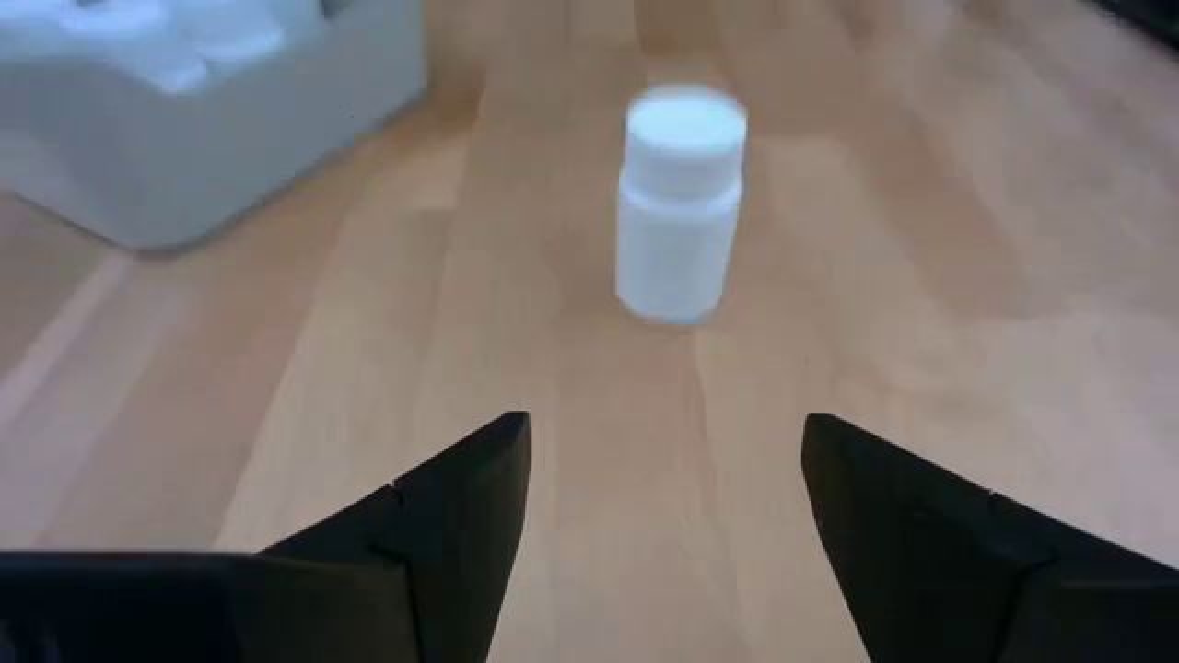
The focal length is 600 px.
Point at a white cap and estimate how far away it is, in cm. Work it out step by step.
Position in the image: (686, 118)
Opposite edges: (627, 137), (743, 145)
Apparent span = √((743 − 627)² + (145 − 137)²) = 116 px
Actual span ≈ 3.3 cm
Distance from the camera = focal length × actual span ÷ apparent span = 600 × 3.3 ÷ 116 = 17.1 cm
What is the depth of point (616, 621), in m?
0.15
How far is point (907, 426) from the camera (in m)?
0.19
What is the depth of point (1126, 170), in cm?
28.2
